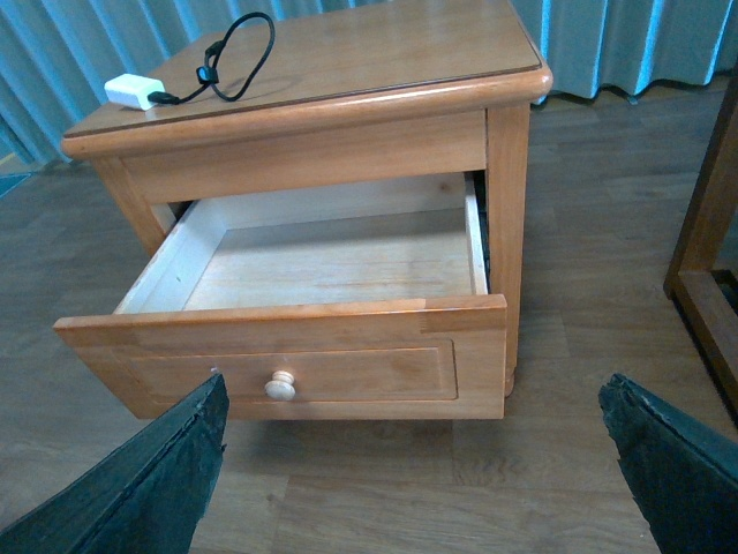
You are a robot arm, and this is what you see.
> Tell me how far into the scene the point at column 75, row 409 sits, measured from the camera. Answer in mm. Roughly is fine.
852
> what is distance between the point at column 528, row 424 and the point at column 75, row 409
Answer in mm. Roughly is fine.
806
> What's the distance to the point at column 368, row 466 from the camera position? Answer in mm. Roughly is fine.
668
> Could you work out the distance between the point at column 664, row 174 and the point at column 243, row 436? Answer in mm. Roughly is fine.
1075
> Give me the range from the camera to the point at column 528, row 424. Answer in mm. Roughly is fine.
673
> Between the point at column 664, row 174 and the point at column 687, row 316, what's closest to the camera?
point at column 687, row 316
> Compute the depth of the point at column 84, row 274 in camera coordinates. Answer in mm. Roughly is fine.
1201
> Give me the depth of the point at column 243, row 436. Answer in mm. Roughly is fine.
745
